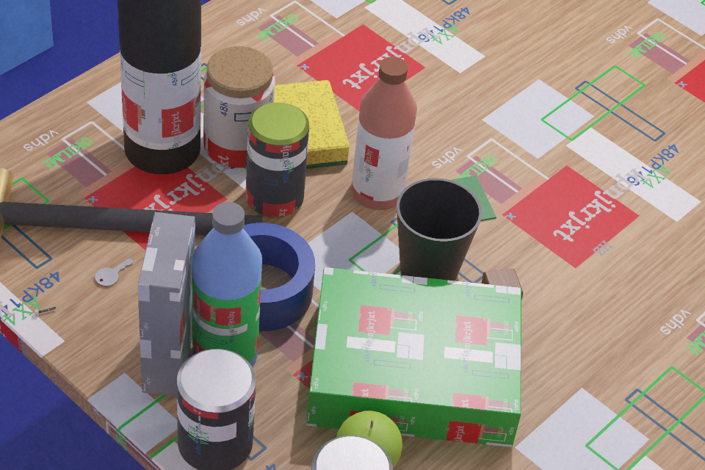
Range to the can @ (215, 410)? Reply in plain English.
Depth: 4.8 ft.
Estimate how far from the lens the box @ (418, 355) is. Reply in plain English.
About 5.2 ft.
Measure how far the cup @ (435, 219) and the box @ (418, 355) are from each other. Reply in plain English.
About 0.7 ft, straight-line.
